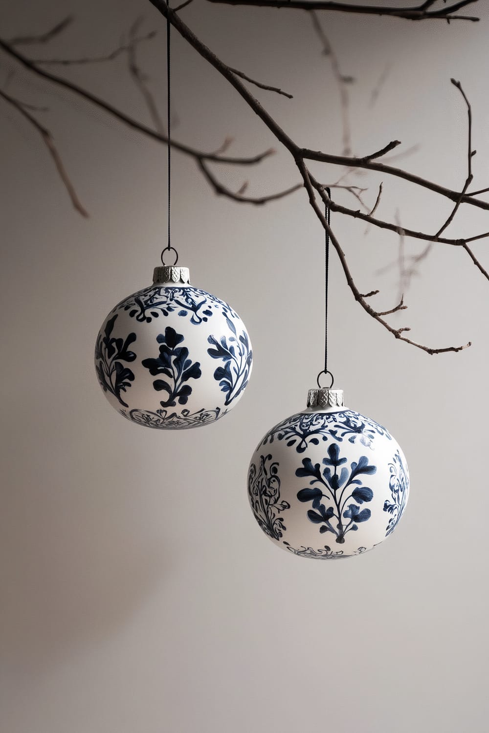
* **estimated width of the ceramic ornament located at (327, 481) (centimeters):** 7.8
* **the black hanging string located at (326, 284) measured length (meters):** 0.105
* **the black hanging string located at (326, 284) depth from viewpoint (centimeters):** 49.2
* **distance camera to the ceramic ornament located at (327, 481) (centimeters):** 44.1
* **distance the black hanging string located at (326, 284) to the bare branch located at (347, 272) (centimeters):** 2.9
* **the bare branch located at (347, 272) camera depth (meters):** 0.464
